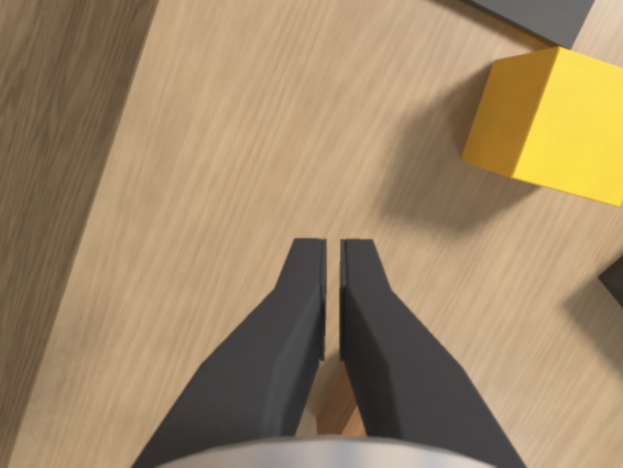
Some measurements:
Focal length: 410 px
How much more must the gripper move forward for its fingers to be level with the spot at 389,108?
A. 5.8in
B. 4.0in
C. 8.3in
A.
How far must the fingertips go to be at the cube at pixel 565,122?
A. 5.6in
B. 3.1in
A.
lateral delta fingertips to the spot at 389,108
A. right 1.2in
B. left 1.2in
A.
